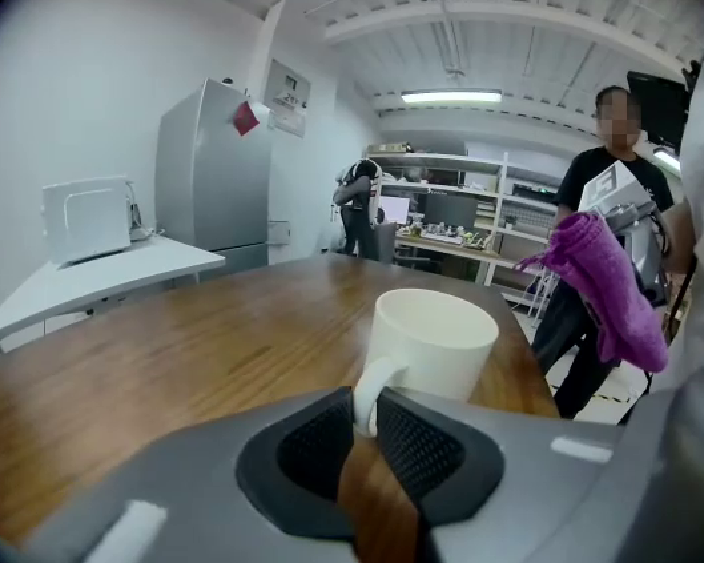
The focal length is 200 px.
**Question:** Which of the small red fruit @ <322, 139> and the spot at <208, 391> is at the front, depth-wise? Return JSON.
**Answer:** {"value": null}

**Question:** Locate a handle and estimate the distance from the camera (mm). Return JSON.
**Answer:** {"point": [370, 397], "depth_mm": 94}

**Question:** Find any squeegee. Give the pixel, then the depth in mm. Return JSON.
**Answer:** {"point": null, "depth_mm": null}

